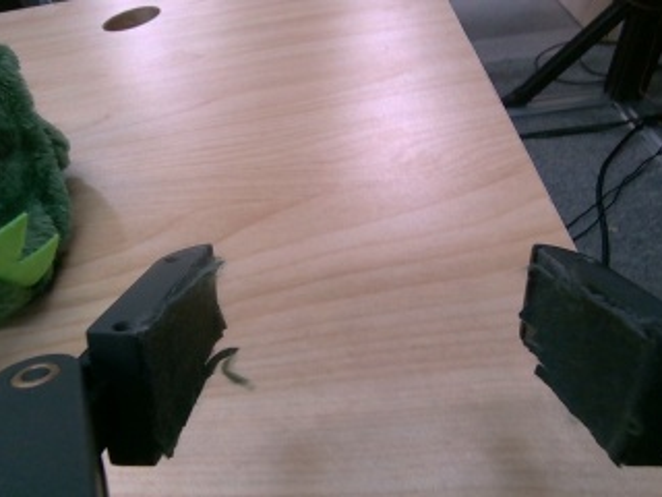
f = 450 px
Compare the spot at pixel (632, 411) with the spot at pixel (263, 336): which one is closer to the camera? spot at pixel (632, 411)
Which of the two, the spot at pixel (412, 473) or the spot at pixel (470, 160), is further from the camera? spot at pixel (470, 160)
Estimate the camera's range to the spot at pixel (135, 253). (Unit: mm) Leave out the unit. 182
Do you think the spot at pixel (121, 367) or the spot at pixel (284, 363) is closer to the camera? spot at pixel (121, 367)
